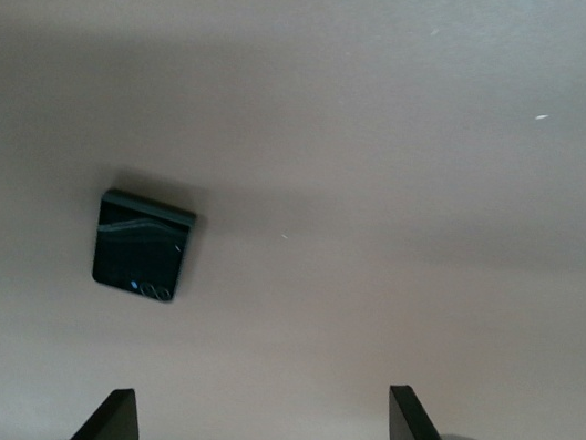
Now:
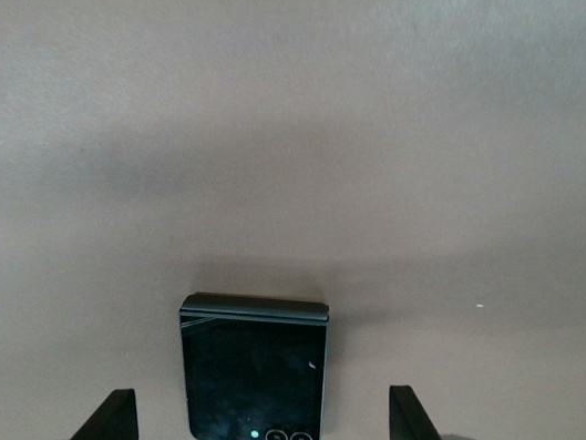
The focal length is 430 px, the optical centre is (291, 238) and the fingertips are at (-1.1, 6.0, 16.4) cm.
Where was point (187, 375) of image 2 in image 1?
[99, 238]
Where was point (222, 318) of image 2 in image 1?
[128, 207]
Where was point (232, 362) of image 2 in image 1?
[128, 236]
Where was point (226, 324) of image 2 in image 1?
[130, 211]
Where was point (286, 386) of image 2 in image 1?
[159, 257]
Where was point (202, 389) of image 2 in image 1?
[106, 248]
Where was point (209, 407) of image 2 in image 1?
[108, 260]
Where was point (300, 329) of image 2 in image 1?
[174, 224]
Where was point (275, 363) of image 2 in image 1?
[155, 242]
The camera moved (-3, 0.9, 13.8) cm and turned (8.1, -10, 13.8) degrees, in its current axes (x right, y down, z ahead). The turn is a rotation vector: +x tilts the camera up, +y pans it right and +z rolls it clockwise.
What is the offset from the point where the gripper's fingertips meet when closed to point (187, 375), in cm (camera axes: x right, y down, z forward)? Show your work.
In image 1: (99, 238)
Lens distortion: small
Corrected for the turn = (99, 238) rotated by (-8.1, 10, -13.8) degrees = (193, 332)
Shift in y = 332 - 375 = -43 px
Pixels from centre = 332 - 238 = 94 px
Depth = (focal length × move down - pixels from centre × move ahead) / shift = (430 × 0.9 - 94 × 13.8) / (-43) = (387 - 1297.2) / (-43) = -910.2 / (-43) = 21.2 cm
Right of the camera = (x - centre x) × depth / focal length = (187 - 291) × 21.2 / 430 = -5.1 cm
Down from the camera = (y - centre y) × depth / focal length = (375 - 238) × 21.2 / 430 = 6.8 cm
Offset = (right, down, depth) - fingertips = (-5.1, 6.8, 21.2) - (-1.1, 6.0, 16.4) = (-4.0, 0.8, 4.8) cm
Between the fingers? no
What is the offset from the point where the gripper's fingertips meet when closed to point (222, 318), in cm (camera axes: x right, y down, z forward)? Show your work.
In image 1: (128, 207)
Lens distortion: small
Corrected for the turn = (128, 207) rotated by (-8.1, 10, -13.8) degrees = (213, 297)
Shift in y = 297 - 318 = -21 px
Pixels from centre = 297 - 238 = 59 px
Depth = (focal length × move down - pixels from centre × move ahead) / shift = (430 × 0.9 - 59 × 13.8) / (-21) = (387 - 814.2) / (-21) = -427.2 / (-21) = 20.3 cm
Right of the camera = (x - centre x) × depth / focal length = (222 - 291) × 20.3 / 430 = -3.3 cm
Down from the camera = (y - centre y) × depth / focal length = (318 - 238) × 20.3 / 430 = 3.8 cm
Offset = (right, down, depth) - fingertips = (-3.3, 3.8, 20.3) - (-1.1, 6.0, 16.4) = (-2.2, -2.2, 3.9) cm
Between the fingers? no
